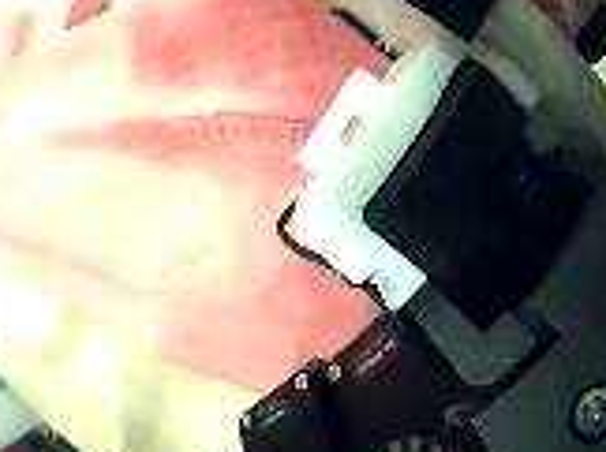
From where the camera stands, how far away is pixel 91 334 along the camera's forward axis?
0.230 metres

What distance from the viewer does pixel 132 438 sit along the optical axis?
24.3 cm

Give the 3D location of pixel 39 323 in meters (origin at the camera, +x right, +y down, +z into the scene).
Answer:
(-0.317, 0.128, 0.236)

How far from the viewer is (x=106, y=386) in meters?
0.236

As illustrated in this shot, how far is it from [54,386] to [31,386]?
7.2 centimetres

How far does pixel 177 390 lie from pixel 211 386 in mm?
39

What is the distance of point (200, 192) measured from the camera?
0.209 meters

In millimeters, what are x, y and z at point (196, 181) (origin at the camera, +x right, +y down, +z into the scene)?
(-82, -36, 208)

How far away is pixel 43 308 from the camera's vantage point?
233 millimetres

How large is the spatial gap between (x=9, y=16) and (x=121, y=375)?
53.3 cm

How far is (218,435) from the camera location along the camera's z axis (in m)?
0.231

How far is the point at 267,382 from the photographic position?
8.68 inches

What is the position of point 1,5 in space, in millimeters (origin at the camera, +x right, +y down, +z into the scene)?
(-431, -370, 191)

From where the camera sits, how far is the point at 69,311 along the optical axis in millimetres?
229

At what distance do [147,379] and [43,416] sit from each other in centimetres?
28.5

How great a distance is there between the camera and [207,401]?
0.228 meters
